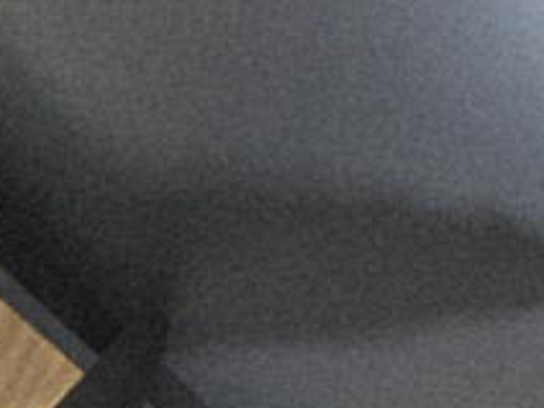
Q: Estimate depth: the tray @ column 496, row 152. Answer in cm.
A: Along the camera's viewing axis, the tray @ column 496, row 152 is 9.3 cm out.
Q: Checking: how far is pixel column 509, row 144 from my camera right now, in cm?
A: Looking through the camera, pixel column 509, row 144 is about 9.2 cm away.
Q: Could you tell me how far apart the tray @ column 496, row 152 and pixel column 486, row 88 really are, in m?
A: A string stretched from the tray @ column 496, row 152 to pixel column 486, row 88 would measure 0.010 m.
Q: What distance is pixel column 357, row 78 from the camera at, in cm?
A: From the viewpoint of this photo, pixel column 357, row 78 is 9.0 cm away.
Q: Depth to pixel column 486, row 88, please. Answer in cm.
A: From the lens, pixel column 486, row 88 is about 8.9 cm away.
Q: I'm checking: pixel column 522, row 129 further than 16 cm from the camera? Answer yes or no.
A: no
